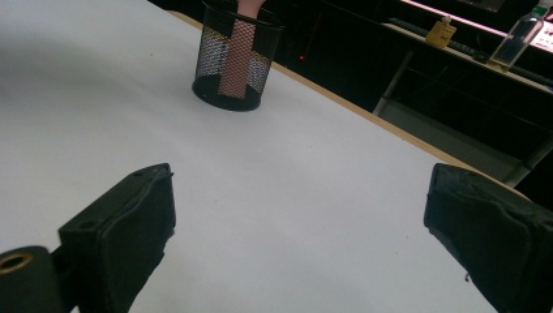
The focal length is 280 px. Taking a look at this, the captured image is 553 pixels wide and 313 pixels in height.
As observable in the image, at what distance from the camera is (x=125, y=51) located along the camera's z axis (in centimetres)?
35.8

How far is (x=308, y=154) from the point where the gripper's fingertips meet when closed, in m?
0.182

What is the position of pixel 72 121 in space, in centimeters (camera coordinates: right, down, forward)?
(-15.9, -2.7, 22.0)

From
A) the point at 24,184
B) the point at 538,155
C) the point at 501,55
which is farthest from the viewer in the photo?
the point at 538,155

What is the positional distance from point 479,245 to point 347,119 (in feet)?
1.142

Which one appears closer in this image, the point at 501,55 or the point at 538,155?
the point at 501,55

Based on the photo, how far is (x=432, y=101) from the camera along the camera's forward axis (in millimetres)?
1549

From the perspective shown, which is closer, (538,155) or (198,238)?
(198,238)

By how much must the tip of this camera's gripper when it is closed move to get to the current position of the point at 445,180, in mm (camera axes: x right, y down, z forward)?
(40, 0, -31)

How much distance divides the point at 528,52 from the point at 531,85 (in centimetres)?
55.8

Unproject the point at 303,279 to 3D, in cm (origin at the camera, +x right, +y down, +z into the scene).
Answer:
(1.7, 7.5, 17.2)

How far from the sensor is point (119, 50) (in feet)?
1.163

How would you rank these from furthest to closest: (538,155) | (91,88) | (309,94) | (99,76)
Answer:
1. (538,155)
2. (309,94)
3. (99,76)
4. (91,88)

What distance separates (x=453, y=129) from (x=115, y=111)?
5.597ft

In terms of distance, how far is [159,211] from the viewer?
7.6 centimetres

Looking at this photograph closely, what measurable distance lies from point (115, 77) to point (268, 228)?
0.233m

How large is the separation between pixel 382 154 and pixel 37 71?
37.0 centimetres

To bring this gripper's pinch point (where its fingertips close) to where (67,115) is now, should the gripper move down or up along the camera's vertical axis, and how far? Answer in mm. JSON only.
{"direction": "up", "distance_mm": 39}

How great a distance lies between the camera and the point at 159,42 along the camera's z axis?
0.423m

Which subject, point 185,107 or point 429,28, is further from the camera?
point 429,28

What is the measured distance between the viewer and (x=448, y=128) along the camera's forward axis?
5.082ft

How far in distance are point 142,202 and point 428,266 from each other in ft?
0.721

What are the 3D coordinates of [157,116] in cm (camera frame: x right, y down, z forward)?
(-11.1, -3.7, 26.4)

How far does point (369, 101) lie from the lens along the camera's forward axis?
1.681m

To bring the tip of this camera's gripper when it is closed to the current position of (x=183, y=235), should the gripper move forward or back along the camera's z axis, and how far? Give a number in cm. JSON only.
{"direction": "forward", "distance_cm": 5.8}

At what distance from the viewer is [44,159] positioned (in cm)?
18.3

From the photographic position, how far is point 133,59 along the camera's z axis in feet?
1.137
